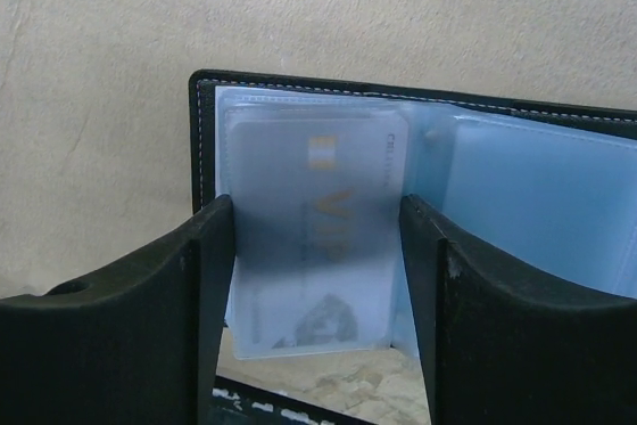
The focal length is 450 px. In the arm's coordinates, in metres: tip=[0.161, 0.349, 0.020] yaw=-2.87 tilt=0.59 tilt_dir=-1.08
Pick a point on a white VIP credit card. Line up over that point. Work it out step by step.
White VIP credit card: pixel (313, 179)
Spot straight below the gripper: (319, 205)
Gap right in the picture ~ -0.001 m
Gap up in the picture ~ 0.013 m
Picture right, in the arm's axes = (cos(yaw), sin(yaw)) = (cos(-2.87), sin(-2.87)) = (-0.963, -0.268)
Picture up, in the arm's axes = (-sin(yaw), cos(yaw)) = (0.268, -0.963)
Move = gap right * picture right + gap up * picture up = -0.001 * (-0.963, -0.268) + 0.013 * (0.268, -0.963) = (0.004, -0.012) m
Target = tip + move = (0.161, 0.349) + (0.004, -0.012) = (0.165, 0.337) m
Length of the move = sqrt(0.004**2 + (-0.012)**2) = 0.013 m
Lined up before the move (within 0.02 m)? 0.013 < 0.02, so yes
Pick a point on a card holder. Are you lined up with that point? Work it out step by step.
Card holder: pixel (581, 203)
Spot straight below the gripper: (319, 205)
Gap right in the picture ~ 0.081 m
Gap up in the picture ~ 0.005 m
Picture right, in the arm's axes = (cos(yaw), sin(yaw)) = (cos(-2.87), sin(-2.87)) = (-0.963, -0.268)
Picture up, in the arm's axes = (-sin(yaw), cos(yaw)) = (0.268, -0.963)
Move = gap right * picture right + gap up * picture up = 0.081 * (-0.963, -0.268) + 0.005 * (0.268, -0.963) = (-0.077, -0.027) m
Target = tip + move = (0.161, 0.349) + (-0.077, -0.027) = (0.084, 0.322) m
Length of the move = sqrt((-0.077)**2 + (-0.027)**2) = 0.082 m
Lined up (within 0.02 m)? 0.082 >= 0.02, so no
